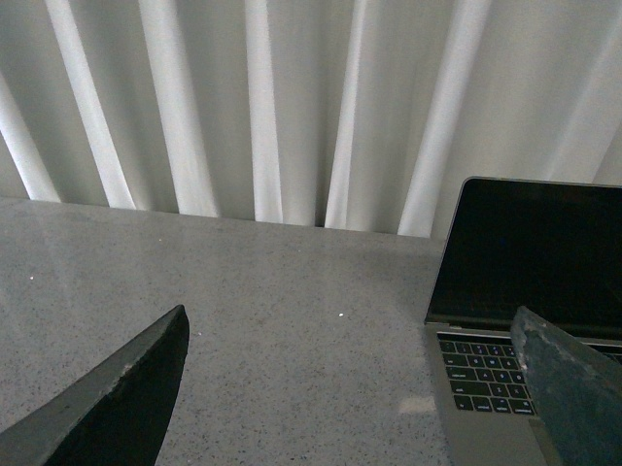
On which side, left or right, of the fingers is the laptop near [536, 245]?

right

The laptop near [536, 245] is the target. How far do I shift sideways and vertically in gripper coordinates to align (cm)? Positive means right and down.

[23.4, 14.2]

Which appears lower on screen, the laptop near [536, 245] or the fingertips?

the fingertips

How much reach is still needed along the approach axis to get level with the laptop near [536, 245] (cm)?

27.5

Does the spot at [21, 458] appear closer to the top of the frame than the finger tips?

no

